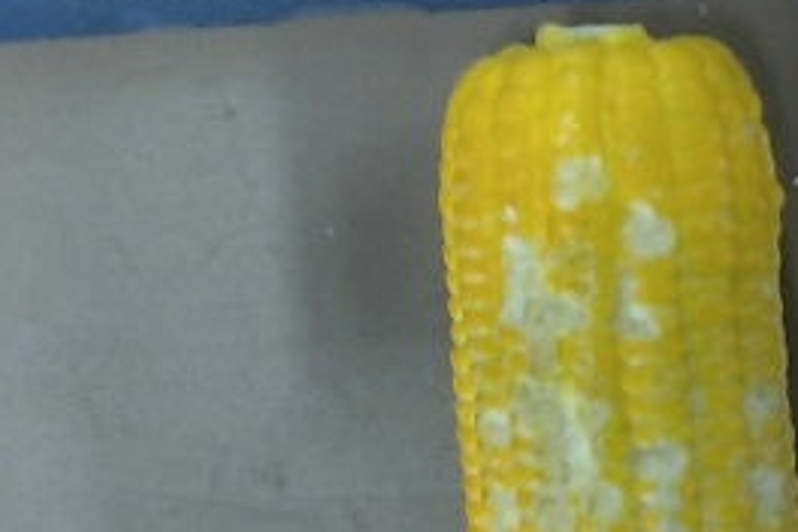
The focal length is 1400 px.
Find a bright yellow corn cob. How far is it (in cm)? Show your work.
Position in the image: (609, 161)
Opposite edges: (464, 449), (790, 431)
Apparent size = sqrt((790 - 464)^2 + (449 - 431)^2) = 326 px
Actual size ≈ 4.8 cm
Depth = focal length * actual size / apparent size = 1400 * 4.8 / 326 = 20.6 cm
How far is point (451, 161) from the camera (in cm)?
21.2
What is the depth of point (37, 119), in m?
0.251
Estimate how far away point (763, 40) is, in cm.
23.7
